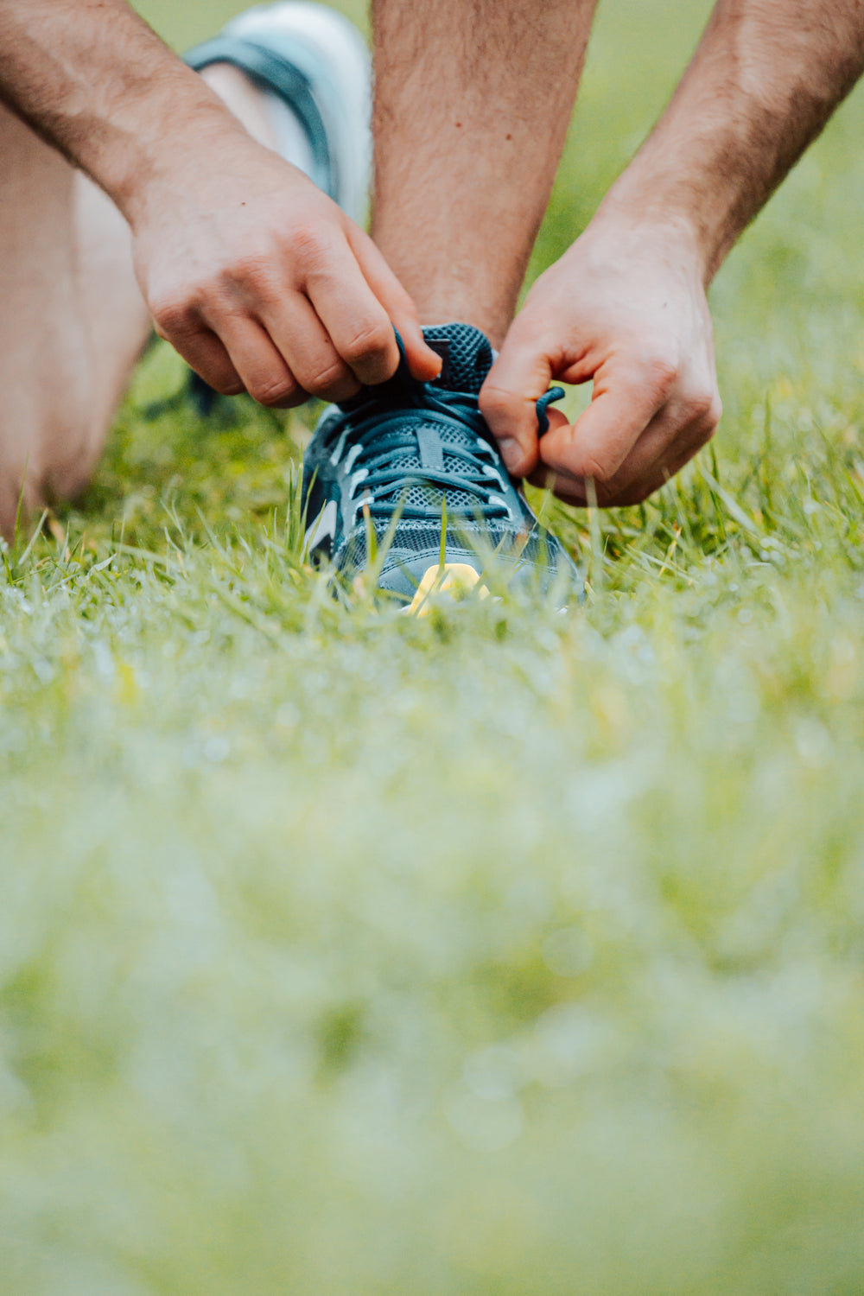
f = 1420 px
Query: If you measured from the camera, would the point at (439,16) or the blue running shoe at pixel (425,485) be closer?
Result: blue running shoe at pixel (425,485)
Query: need distance the point at (181,166) to the blue running shoe at pixel (425,485)
Answer in cm.
Result: 17.9
Query: Is the point at (181,166) at less than 100 centimeters from the camera?
Result: Yep.
